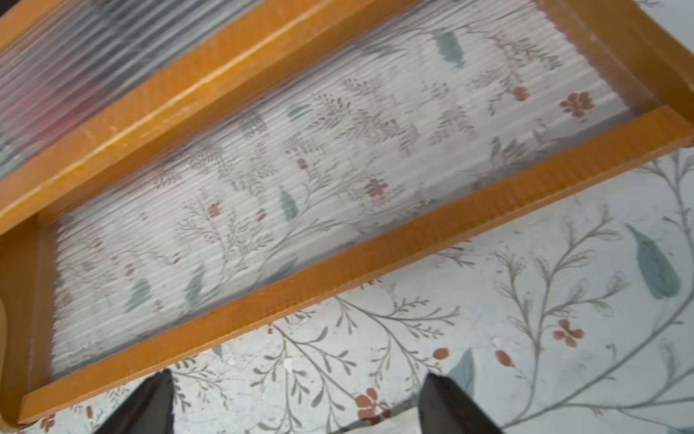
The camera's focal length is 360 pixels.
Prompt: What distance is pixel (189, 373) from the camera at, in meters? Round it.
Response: Estimated at 0.26 meters.

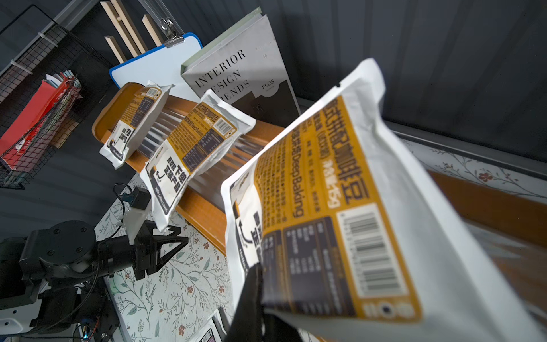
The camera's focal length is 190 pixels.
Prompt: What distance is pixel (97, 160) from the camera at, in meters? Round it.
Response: Estimated at 0.66 meters.

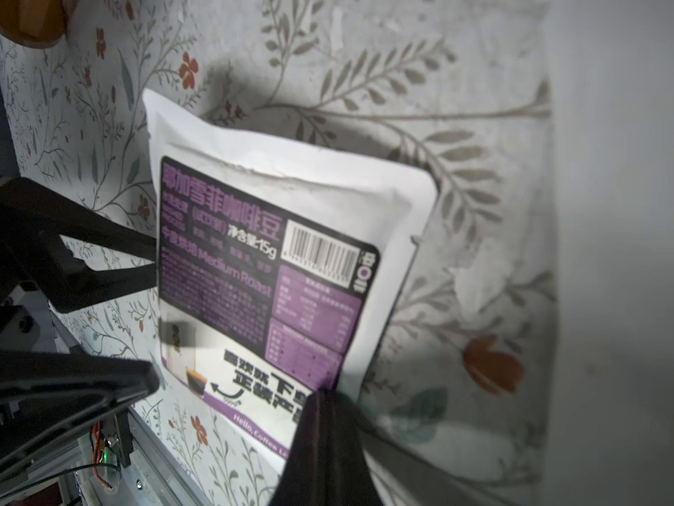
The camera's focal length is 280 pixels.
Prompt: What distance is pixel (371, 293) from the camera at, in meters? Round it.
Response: Estimated at 0.08 meters.

